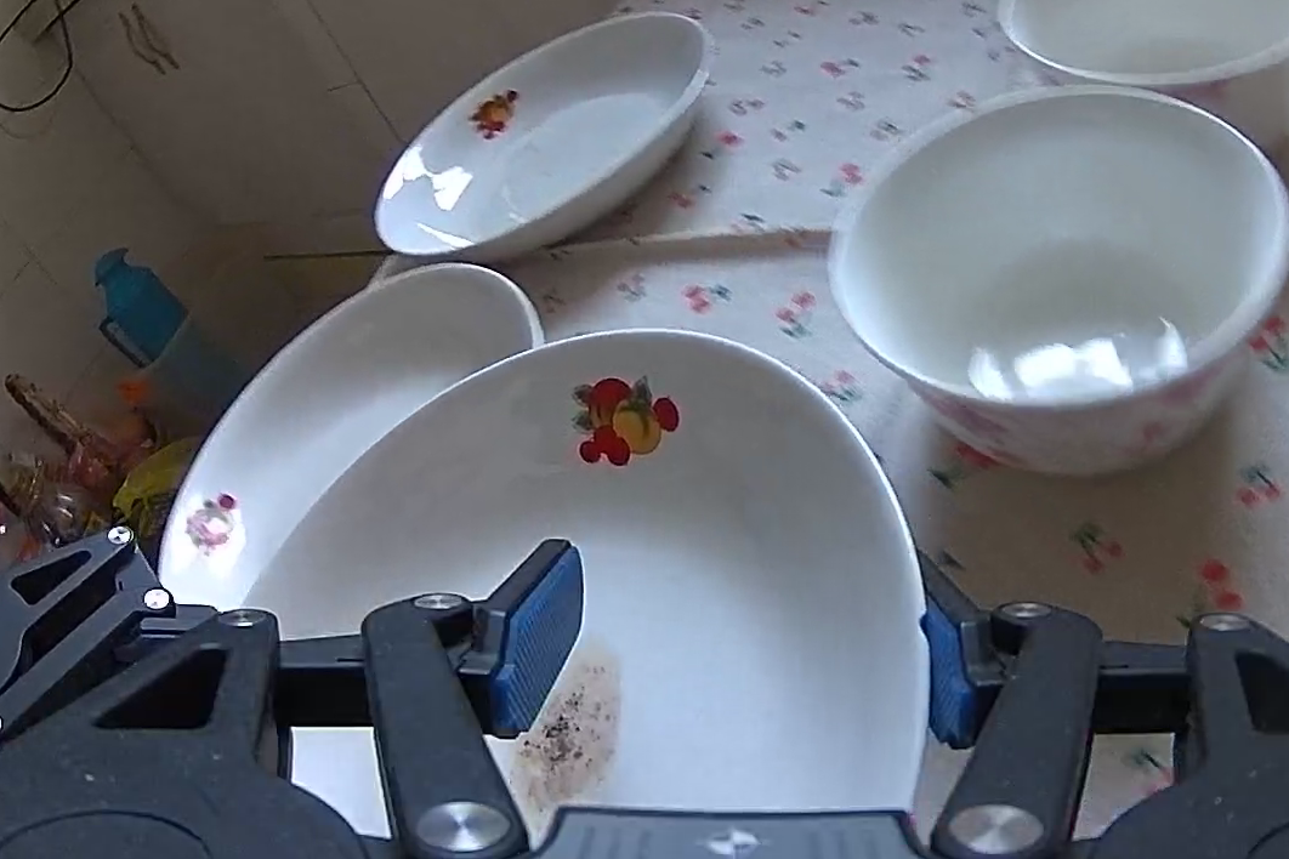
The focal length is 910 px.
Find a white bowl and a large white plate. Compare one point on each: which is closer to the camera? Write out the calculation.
White bowl: at (1068, 266), depth ≈ 25.4 cm
Large white plate: at (569, 129), depth ≈ 46.1 cm
Comparison: 25.4 < 46.1
Closer: white bowl
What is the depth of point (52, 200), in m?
1.41
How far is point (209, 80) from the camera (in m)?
1.28
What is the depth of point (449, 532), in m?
0.20
